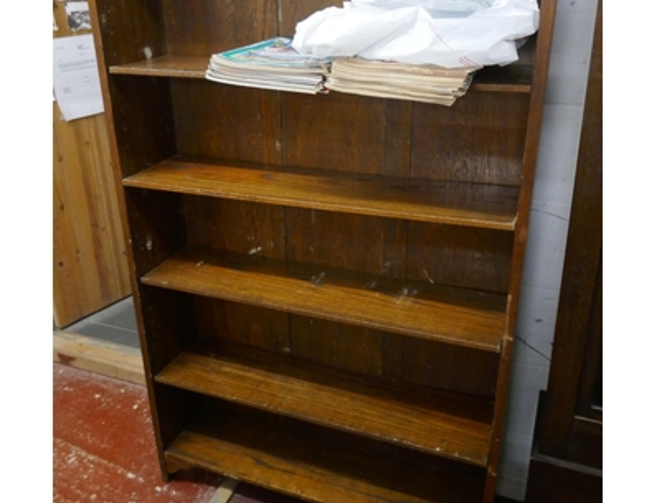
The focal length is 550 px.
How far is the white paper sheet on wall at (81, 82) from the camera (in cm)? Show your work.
Opposite edges: (69, 36), (81, 119)
True size ~ 37.2 cm
Size in pixels = sqrt((81 - 69)**2 + (119 - 36)**2) = 84 px
Depth = focal length * true size / size in pixels = 550 * 37.2 / 84 = 243.6 cm
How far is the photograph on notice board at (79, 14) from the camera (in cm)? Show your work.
Opposite edges: (77, 0), (77, 32)
True size ~ 14.1 cm
Size in pixels = 32 - 0 = 32 px
Depth = focal length * true size / size in pixels = 550 * 14.1 / 32 = 242.3 cm
